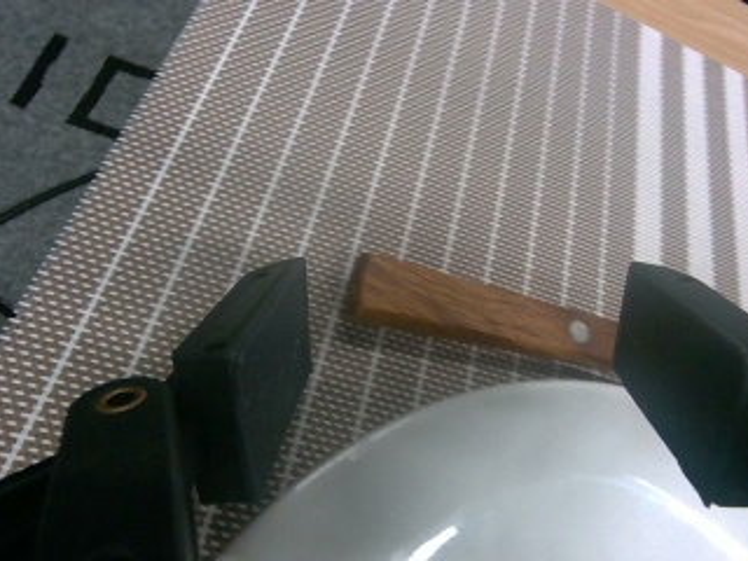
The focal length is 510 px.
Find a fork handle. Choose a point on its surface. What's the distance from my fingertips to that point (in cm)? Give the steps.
Where the fingertips would meet: at (461, 314), depth ≈ 11.4 cm
Fork handle: at (473, 316), depth ≈ 12.4 cm
Ahead = object depth − fingertip depth = 12.4 − 11.4 = 1.0 cm
Right of the fingertips ≈ 0.4 cm
Down from the fingertips ≈ 0.1 cm
Total distance = √(ahead² + right² + down²) = √(1.0² + 0.4² + 0.1²) = 1.1 cm
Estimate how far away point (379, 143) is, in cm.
15.2
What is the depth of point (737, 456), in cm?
7.1
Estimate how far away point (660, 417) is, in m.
0.09
